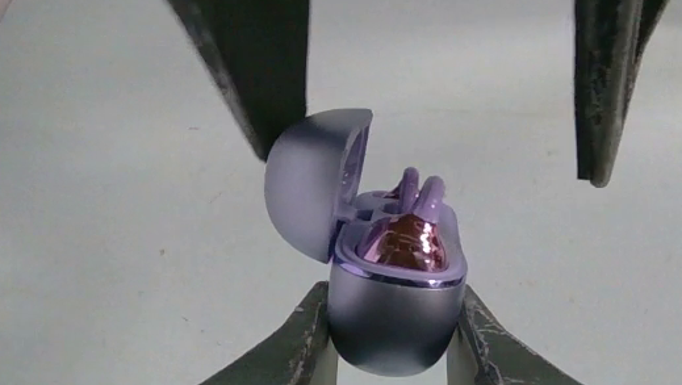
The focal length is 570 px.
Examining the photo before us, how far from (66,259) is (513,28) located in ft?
1.282

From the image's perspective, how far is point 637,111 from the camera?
1.288 feet

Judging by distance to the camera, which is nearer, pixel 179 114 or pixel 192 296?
pixel 192 296

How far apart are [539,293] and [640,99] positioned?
0.547 feet

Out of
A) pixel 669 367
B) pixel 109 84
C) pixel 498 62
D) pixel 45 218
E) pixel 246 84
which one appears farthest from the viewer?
pixel 109 84

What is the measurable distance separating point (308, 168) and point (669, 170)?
34.9 centimetres

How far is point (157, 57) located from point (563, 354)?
0.410 m

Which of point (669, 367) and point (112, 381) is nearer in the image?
point (669, 367)

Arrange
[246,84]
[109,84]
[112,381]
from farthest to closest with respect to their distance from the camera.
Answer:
[109,84] → [112,381] → [246,84]

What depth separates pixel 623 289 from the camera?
0.344 meters

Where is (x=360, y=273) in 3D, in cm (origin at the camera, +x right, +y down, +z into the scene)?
(0.4, 1.5, 10.6)

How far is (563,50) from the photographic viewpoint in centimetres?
42.8

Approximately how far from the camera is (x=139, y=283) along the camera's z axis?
1.407 ft

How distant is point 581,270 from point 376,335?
0.292 metres

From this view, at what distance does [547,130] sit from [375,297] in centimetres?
33.7

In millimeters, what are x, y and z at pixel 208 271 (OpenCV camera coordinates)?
(-95, 57, 420)

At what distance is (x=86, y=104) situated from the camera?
0.513 metres

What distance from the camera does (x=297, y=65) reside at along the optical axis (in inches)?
5.72

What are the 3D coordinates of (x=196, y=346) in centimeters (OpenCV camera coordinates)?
(-9.9, 10.6, 39.8)

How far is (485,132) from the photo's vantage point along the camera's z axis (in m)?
0.414

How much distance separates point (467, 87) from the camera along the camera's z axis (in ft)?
1.423

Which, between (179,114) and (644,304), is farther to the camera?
(179,114)

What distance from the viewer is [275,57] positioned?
0.138m
